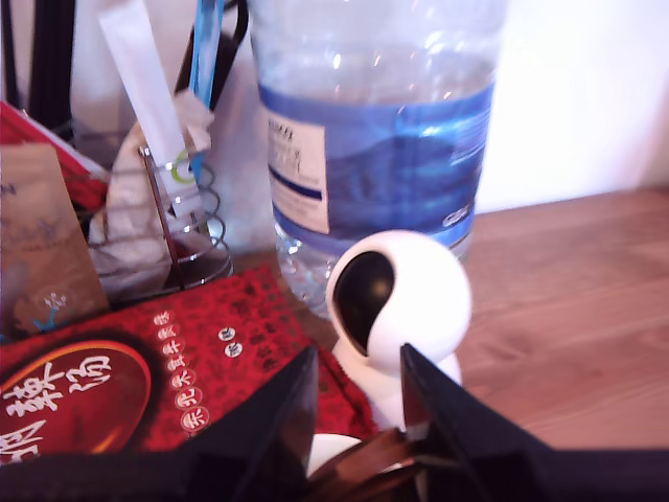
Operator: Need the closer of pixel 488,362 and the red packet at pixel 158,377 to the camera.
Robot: The red packet at pixel 158,377
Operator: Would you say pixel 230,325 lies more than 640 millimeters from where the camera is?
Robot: No
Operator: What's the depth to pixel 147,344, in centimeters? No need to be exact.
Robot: 28 centimeters
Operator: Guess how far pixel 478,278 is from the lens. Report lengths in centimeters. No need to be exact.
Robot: 40 centimeters
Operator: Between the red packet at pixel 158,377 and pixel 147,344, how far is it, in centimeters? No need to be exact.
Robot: 3 centimeters
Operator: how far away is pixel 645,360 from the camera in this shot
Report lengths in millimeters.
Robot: 319 millimeters
